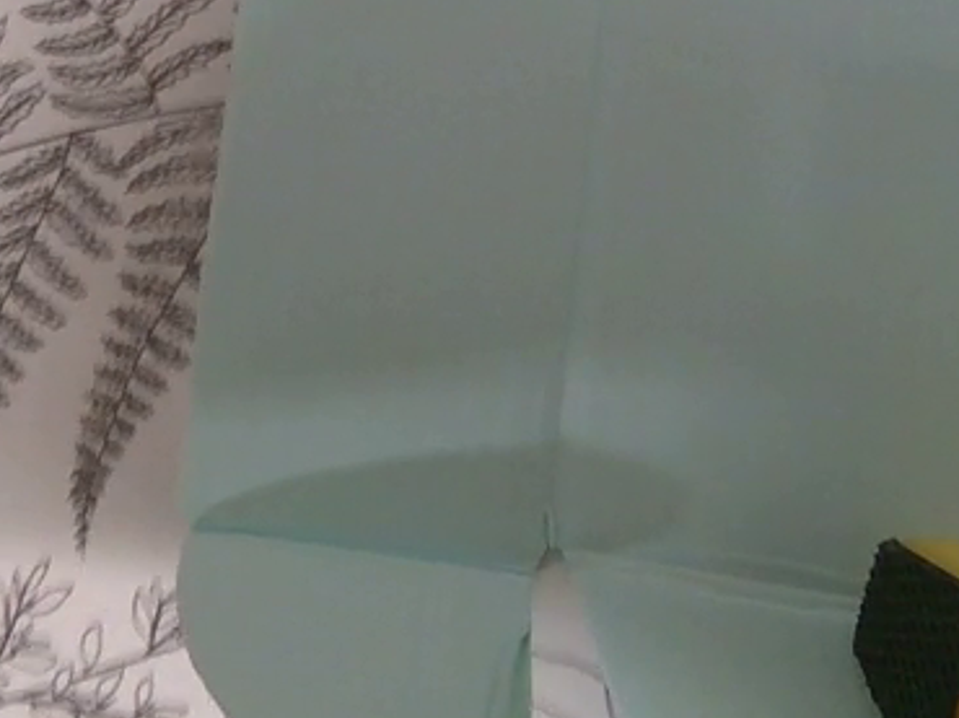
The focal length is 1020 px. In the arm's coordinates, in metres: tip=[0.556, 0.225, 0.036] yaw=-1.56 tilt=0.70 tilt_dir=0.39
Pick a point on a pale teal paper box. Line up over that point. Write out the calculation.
Pale teal paper box: pixel (703, 198)
Going straight down, the gripper lands at: (422, 570)
Error right in the picture ≈ 0.032 m
Error up in the picture ≈ 0.039 m
Picture right, in the arm's axes = (cos(yaw), sin(yaw)) = (cos(-1.56), sin(-1.56)) = (0.011, -1.000)
Picture up, in the arm's axes = (-sin(yaw), cos(yaw)) = (1.000, 0.011)
Move = error right * picture right + error up * picture up = 0.032 * (0.011, -1.000) + 0.039 * (1.000, 0.011) = (0.039, -0.032) m
Target = tip + move = (0.556, 0.225) + (0.039, -0.032) = (0.595, 0.193) m
Length of the move = sqrt(0.039^2 + (-0.032)^2) = 0.050 m
Lined up before moving (within 0.02 m)? 0.050 >= 0.02, so no
